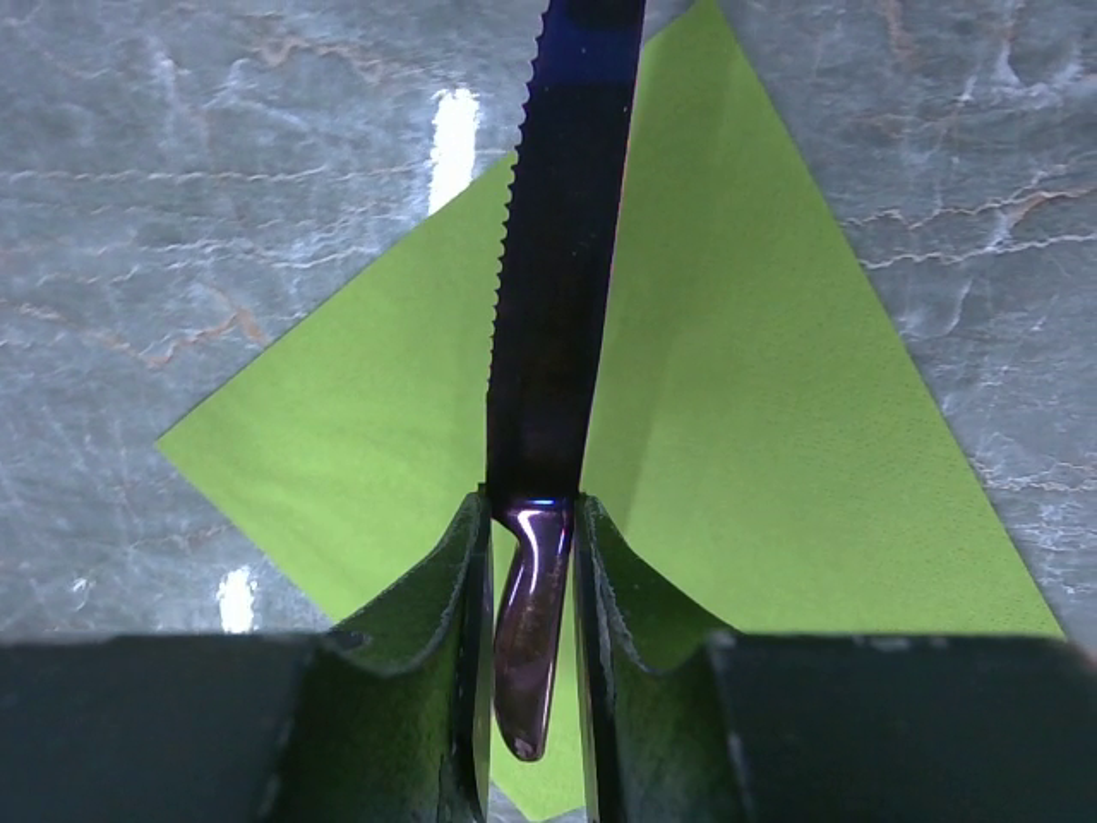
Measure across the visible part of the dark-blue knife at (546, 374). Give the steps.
Actual size: about 1.9 cm
Endpoints: (491, 367), (593, 381)
Size in the image = sqrt((593 - 491)^2 + (381 - 367)^2) = 103 px
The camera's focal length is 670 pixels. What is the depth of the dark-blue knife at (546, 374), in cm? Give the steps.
Depth = focal length * actual size / size in the image = 670 * 1.9 / 103 = 12.4 cm
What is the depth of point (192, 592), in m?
0.243
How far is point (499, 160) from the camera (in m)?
0.154
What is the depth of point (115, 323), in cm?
19.4
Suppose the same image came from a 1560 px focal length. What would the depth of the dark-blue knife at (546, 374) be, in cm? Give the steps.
Depth = focal length * actual size / size in the image = 1560 * 1.9 / 103 = 28.8 cm
